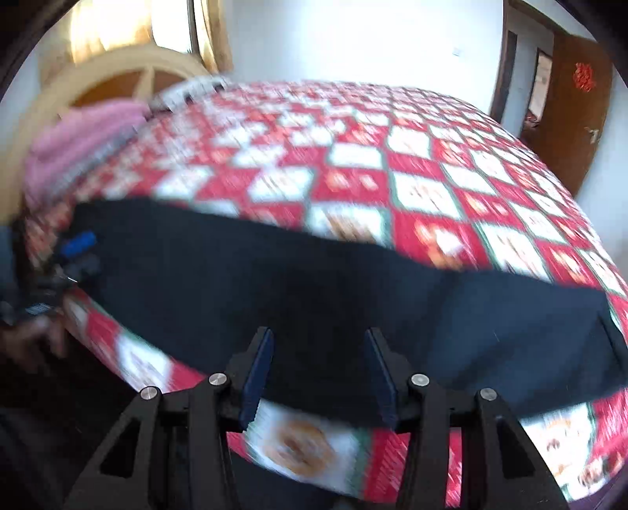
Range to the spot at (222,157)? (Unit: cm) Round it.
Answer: 39 cm
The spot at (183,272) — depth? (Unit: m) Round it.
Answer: 0.21 m
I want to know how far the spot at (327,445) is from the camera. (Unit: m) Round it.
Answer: 0.13 m
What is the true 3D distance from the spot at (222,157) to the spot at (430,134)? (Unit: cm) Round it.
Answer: 46 cm
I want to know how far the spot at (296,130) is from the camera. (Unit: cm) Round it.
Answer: 47 cm
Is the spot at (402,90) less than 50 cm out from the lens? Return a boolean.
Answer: false
